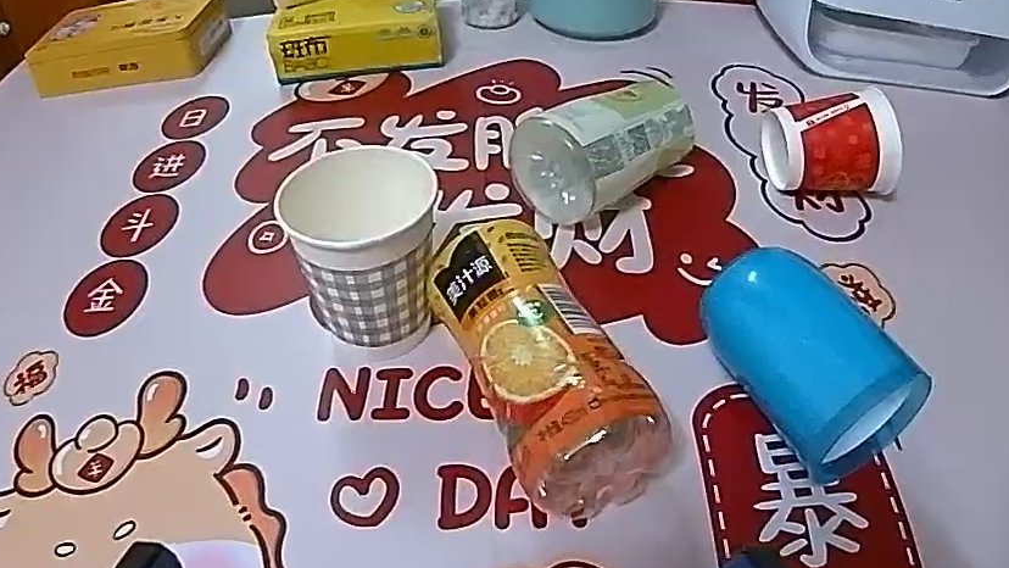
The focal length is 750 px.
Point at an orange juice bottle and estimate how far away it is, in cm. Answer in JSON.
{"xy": [586, 432], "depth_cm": 26.7}
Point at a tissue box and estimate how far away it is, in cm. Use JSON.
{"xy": [160, 35], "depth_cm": 57.5}
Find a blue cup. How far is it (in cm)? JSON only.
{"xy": [824, 371], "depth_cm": 28.1}
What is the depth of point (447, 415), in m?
0.348
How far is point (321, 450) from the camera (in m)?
0.338
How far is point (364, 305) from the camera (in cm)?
33.7
